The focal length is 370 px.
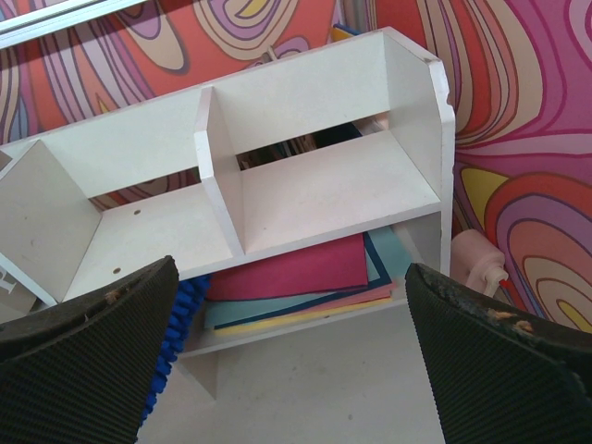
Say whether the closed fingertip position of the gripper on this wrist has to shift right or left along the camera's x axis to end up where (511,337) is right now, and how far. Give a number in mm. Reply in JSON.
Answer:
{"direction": "right", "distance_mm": 48}

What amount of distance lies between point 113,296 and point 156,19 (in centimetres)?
62.3

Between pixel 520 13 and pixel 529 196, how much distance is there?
7.33 inches

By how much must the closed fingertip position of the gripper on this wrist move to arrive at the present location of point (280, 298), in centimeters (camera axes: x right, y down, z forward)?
(-1.5, 6.8, 28.2)

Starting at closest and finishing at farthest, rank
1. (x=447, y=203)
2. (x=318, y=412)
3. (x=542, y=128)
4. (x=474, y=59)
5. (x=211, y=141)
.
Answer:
(x=211, y=141)
(x=447, y=203)
(x=542, y=128)
(x=474, y=59)
(x=318, y=412)

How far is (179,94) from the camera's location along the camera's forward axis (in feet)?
1.202

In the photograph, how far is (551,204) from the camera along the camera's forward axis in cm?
37.8

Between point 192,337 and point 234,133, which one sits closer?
point 234,133

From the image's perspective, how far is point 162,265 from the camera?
0.443ft

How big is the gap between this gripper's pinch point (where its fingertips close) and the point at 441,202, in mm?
221

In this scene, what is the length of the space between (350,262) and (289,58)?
0.766 feet

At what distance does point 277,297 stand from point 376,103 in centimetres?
24.6

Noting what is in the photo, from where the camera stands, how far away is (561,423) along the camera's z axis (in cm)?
6.5

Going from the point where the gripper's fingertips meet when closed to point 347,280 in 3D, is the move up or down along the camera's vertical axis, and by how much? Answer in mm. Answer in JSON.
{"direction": "down", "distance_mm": 45}

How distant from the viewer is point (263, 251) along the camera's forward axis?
335 mm

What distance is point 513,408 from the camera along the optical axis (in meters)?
0.077

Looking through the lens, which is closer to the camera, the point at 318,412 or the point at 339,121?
the point at 339,121

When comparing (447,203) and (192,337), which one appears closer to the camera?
(447,203)

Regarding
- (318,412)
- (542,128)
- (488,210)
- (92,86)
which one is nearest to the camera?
(542,128)

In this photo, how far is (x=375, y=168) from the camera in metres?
0.381

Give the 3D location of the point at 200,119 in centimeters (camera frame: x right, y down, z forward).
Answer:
(-7.9, -8.9, 30.5)

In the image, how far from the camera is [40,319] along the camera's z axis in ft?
0.275

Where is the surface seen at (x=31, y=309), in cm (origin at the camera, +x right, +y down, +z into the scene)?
(-24.5, 7.8, 33.8)

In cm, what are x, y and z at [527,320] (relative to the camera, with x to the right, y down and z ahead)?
(5.6, 2.3, 8.7)

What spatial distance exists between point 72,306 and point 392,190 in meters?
0.303

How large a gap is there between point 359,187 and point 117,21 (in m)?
0.492

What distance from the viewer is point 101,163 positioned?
0.404m
